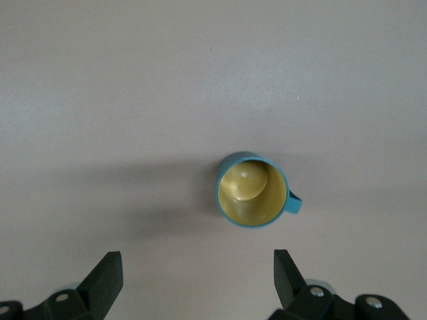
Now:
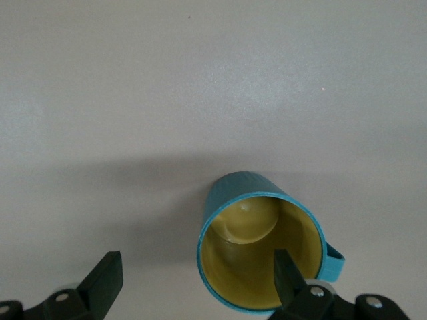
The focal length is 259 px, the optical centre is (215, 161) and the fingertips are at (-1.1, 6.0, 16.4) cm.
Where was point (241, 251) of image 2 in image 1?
[244, 205]
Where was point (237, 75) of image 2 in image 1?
[242, 87]
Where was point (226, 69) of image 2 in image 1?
[234, 83]
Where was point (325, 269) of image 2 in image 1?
[288, 204]
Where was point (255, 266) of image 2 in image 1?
[254, 211]
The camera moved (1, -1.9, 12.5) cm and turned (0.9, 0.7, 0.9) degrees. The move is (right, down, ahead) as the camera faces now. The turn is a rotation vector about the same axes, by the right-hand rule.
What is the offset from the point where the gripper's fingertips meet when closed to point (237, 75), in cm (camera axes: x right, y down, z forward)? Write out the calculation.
Same point in image 1: (242, 87)
Lens distortion: small
Corrected for the turn = (242, 87) rotated by (-0.9, -0.7, -0.9) degrees = (238, 91)
Disparity in y = 91 - 75 = 16 px
Pixels from centre = 91 - 161 = -70 px
Depth = (focal length × move down - pixels from centre × move ahead) / disparity = (259 × (-1.9) - (-70) × 12.5) / 16 = (-492.1 - (-875)) / 16 = 382.9 / 16 = 23.9 cm
Right of the camera = (x - centre x) × depth / focal length = (237 - 215) × 23.9 / 259 = 2.0 cm
Down from the camera = (y - centre y) × depth / focal length = (75 - 161) × 23.9 / 259 = -7.9 cm
Offset = (right, down, depth) - fingertips = (2.0, -7.9, 23.9) - (-1.1, 6.0, 16.4) = (3.1, -13.9, 7.5) cm
Between the fingers? no
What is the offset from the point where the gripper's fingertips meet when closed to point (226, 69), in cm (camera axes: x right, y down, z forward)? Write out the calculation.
Same point in image 1: (234, 83)
Lens distortion: small
Corrected for the turn = (234, 83) rotated by (-0.9, -0.7, -0.9) degrees = (230, 87)
Disparity in y = 87 - 69 = 18 px
Pixels from centre = 87 - 161 = -74 px
Depth = (focal length × move down - pixels from centre × move ahead) / disparity = (259 × (-1.9) - (-74) × 12.5) / 18 = (-492.1 - (-925)) / 18 = 432.9 / 18 = 24.0 cm
Right of the camera = (x - centre x) × depth / focal length = (226 - 215) × 24.0 / 259 = 1.0 cm
Down from the camera = (y - centre y) × depth / focal length = (69 - 161) × 24.0 / 259 = -8.5 cm
Offset = (right, down, depth) - fingertips = (1.0, -8.5, 24.0) - (-1.1, 6.0, 16.4) = (2.1, -14.5, 7.6) cm
Between the fingers? no
